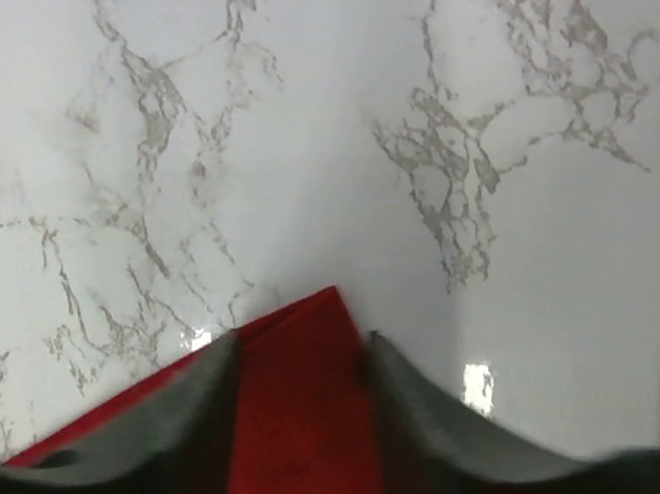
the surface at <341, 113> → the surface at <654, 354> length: 10.2 centimeters
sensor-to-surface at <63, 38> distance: 16.0 centimeters
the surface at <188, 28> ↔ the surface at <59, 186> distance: 5.8 centimeters
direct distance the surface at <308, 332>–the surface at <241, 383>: 2.2 centimeters
